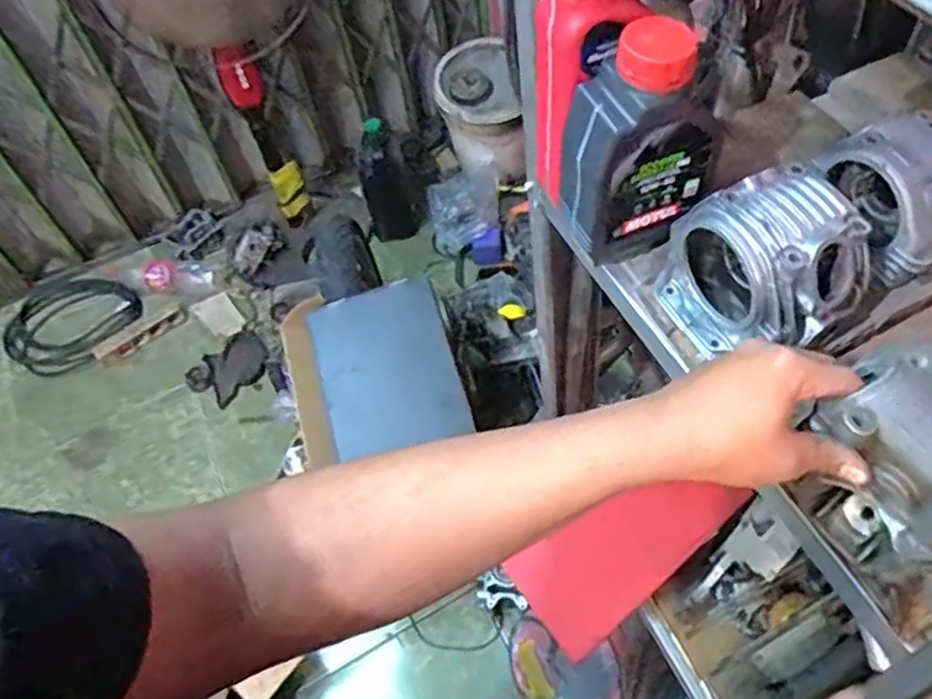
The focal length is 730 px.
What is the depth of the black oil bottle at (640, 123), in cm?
57.3
